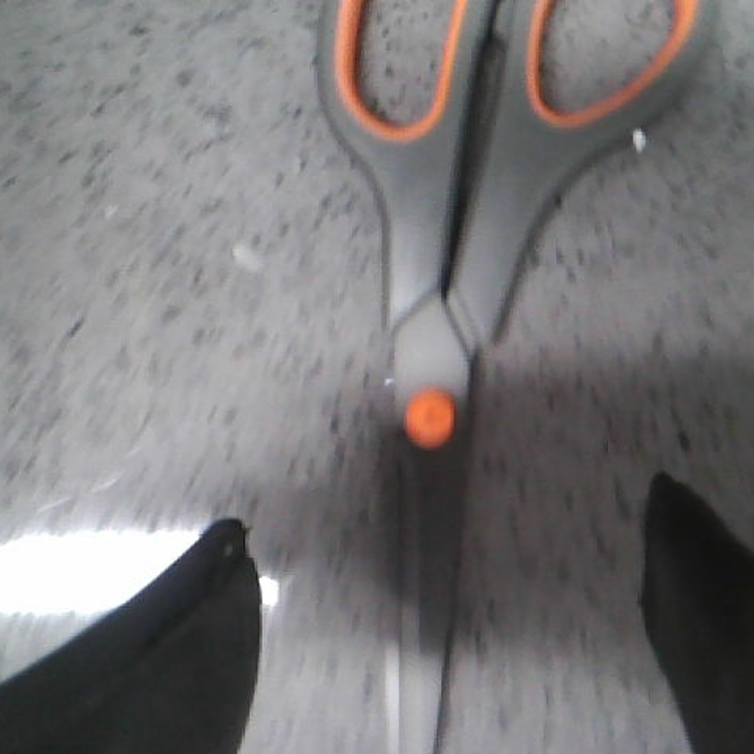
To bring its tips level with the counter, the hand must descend 4.6 centimetres.
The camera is 16.3 centimetres above the counter.
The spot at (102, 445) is 0.0 centimetres above the counter.
